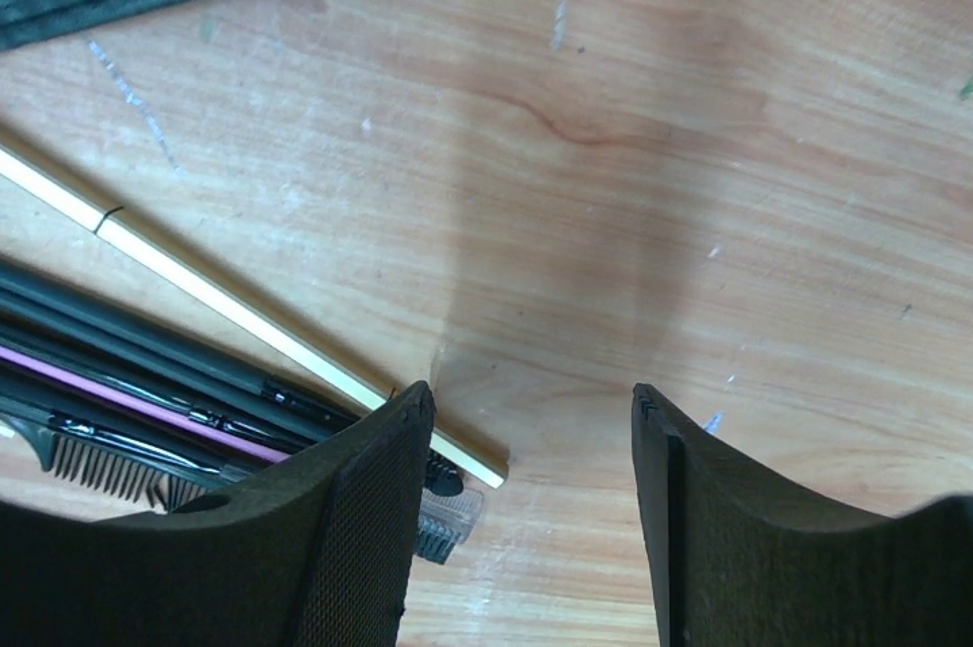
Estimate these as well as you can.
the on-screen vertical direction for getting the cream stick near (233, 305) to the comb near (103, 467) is down
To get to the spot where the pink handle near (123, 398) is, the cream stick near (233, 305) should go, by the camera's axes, 3.3 centimetres left, 2.4 centimetres down and 0.8 centimetres forward.
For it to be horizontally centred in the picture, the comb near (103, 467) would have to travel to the right.
